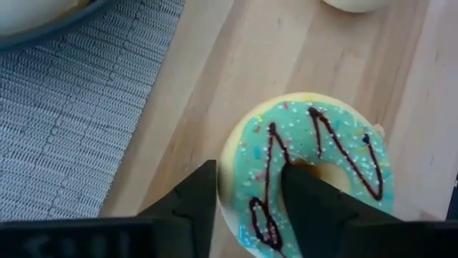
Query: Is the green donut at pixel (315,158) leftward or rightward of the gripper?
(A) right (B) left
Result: A
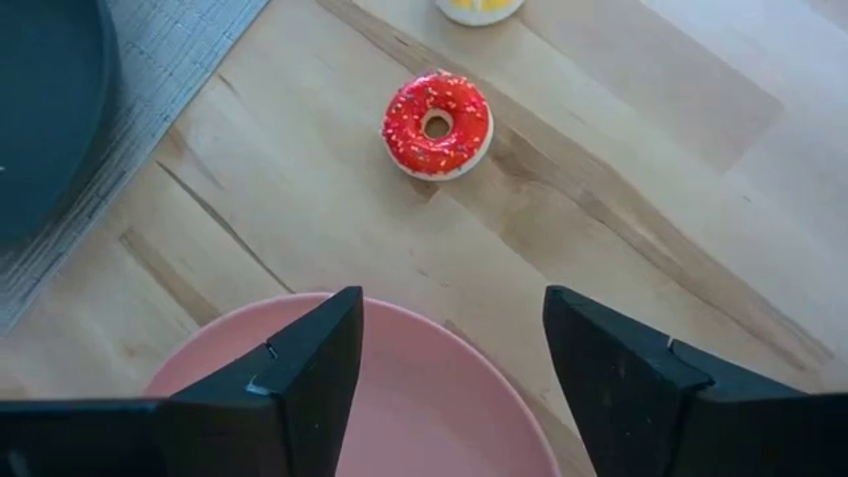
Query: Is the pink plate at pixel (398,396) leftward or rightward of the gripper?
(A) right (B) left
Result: B
